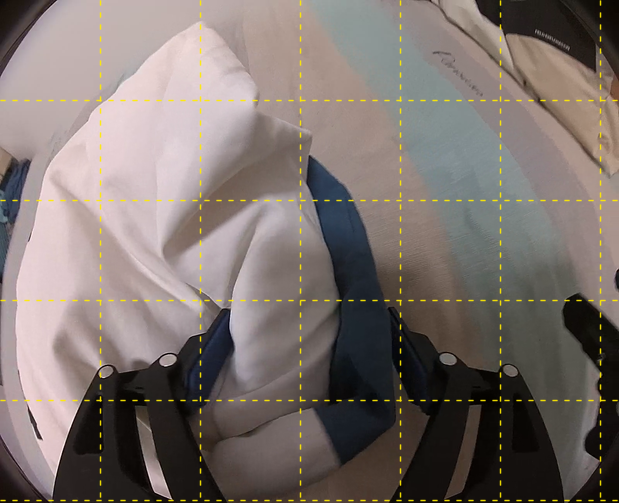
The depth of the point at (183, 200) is 8.3 centimetres.
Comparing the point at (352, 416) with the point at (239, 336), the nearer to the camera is the point at (352, 416).
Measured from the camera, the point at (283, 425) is 5.8 centimetres away.
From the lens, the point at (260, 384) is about 7.3 centimetres away.
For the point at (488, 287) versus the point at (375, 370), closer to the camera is the point at (375, 370).
